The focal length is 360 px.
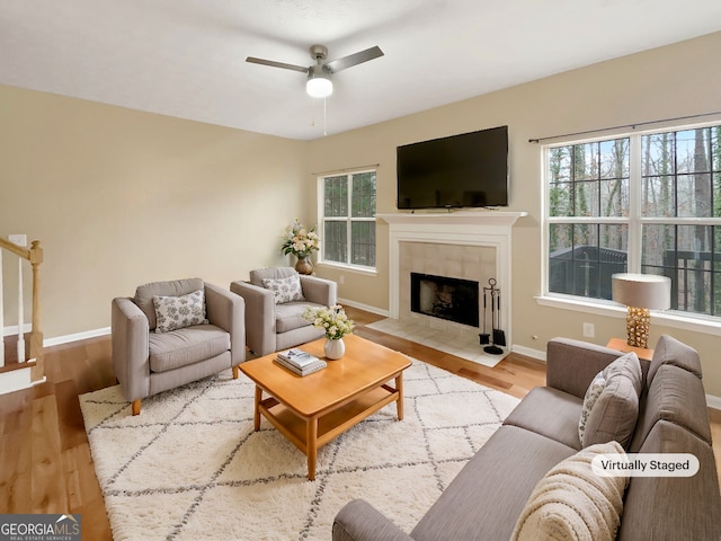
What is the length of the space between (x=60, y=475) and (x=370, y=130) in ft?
15.4

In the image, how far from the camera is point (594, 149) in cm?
323

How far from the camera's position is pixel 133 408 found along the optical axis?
2.53 metres

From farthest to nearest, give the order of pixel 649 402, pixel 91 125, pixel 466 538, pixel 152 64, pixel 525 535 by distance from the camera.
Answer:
pixel 91 125 > pixel 152 64 > pixel 649 402 > pixel 466 538 > pixel 525 535

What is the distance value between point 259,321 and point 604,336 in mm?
3120

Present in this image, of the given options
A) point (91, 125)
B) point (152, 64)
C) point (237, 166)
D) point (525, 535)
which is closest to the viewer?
point (525, 535)

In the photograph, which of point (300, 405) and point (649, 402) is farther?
point (300, 405)

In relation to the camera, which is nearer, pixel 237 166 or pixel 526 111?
pixel 526 111

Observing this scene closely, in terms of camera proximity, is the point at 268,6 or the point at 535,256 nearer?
the point at 268,6

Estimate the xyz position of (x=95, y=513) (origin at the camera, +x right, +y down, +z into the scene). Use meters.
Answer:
(-1.28, 1.17, 1.73)

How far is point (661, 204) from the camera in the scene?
2.90 meters

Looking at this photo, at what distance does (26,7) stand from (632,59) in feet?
14.2

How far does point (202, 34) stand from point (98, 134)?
93.9 inches

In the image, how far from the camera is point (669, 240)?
2883mm

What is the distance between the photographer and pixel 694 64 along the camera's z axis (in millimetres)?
2617

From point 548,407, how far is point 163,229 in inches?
183

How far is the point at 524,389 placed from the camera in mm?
2936

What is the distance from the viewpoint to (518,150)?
355 centimetres

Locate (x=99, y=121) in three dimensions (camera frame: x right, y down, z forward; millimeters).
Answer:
(-2961, -1695, 4066)

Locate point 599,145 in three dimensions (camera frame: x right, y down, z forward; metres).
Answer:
(2.14, -1.11, 3.20)

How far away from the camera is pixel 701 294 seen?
2.79 metres

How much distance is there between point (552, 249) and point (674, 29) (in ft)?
5.98

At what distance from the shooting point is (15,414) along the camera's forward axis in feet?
8.37
